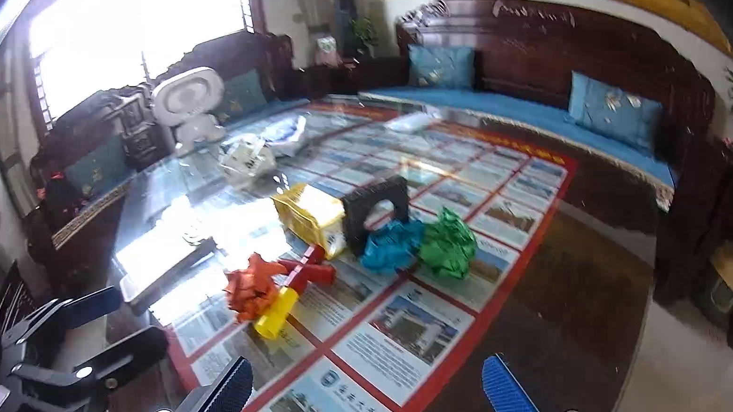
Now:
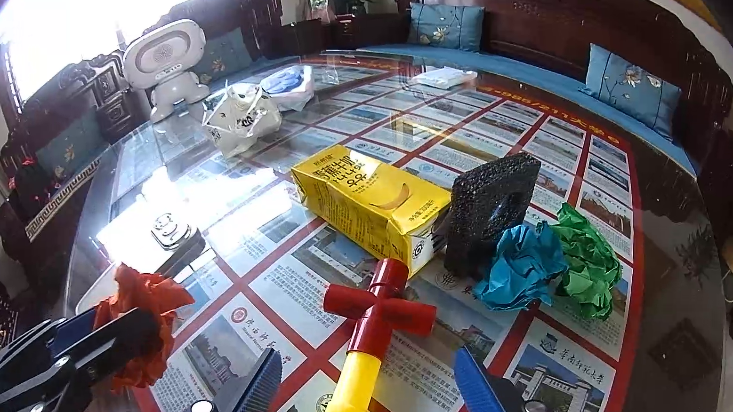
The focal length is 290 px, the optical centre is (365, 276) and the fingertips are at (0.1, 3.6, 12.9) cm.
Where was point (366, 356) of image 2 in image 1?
[289, 289]
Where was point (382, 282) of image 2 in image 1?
[307, 256]
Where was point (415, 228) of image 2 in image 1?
[327, 226]
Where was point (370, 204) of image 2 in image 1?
[305, 214]
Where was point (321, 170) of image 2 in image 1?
[287, 198]
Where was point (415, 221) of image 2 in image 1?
[328, 222]
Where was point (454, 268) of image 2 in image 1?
[355, 251]
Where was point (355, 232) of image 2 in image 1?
[302, 233]
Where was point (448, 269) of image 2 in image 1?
[353, 253]
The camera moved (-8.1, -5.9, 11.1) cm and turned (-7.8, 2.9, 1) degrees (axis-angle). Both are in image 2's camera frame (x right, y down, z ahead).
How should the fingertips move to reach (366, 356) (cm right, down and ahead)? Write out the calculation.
Match in image 1: (289, 289)
Lens distortion: small
Corrected for the turn = (289, 289) rotated by (7.8, -2.9, -1) degrees = (273, 251)
Shift in y = 251 − 356 = -105 px
Pixels from centre = 251 − 276 = -25 px
Depth = (focal length × move down − pixels from centre × move ahead) ÷ shift = (290 × (-5.9) − (-25) × 11.1) ÷ (-105) = (-1711 − (-277.5)) ÷ (-105) = -1433.5 ÷ (-105) = 13.7 cm
Right of the camera ≈ 0.1 cm
Down from the camera ≈ 3.9 cm
From the fingertips = (right, down, depth) − fingertips = (0.1, 3.9, 13.7) − (0.1, 3.6, 12.9) = (0.0, 0.3, 0.8) cm
If I closed now, would that point be between the fingertips? maybe
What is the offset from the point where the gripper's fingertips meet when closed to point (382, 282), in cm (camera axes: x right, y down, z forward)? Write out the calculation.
Match in image 1: (307, 256)
Lens distortion: small
Corrected for the turn = (307, 256) rotated by (7.8, -2.9, -1) degrees = (290, 216)
Shift in x = 290 − 382 = -92 px
Pixels from centre = 290 − 365 = -75 px
Depth = (focal length × move right − pixels from centre × move ahead) ÷ shift = (290 × (-8.1) − (-75) × 11.1) ÷ (-92) = (-2349 − (-832.5)) ÷ (-92) = -1516.5 ÷ (-92) = 16.5 cm
Right of the camera = (x − centre x) × depth ÷ focal length = (382 − 365) × 16.5 ÷ 290 = 1.0 cm
Down from the camera = (y − centre y) × depth ÷ focal length = (282 − 276) × 16.5 ÷ 290 = 0.3 cm
From the fingertips = (right, down, depth) − fingertips = (1.0, 0.3, 16.5) − (0.1, 3.6, 12.9) = (0.9, -3.3, 3.6) cm
If I closed now, would that point be between the fingertips? no
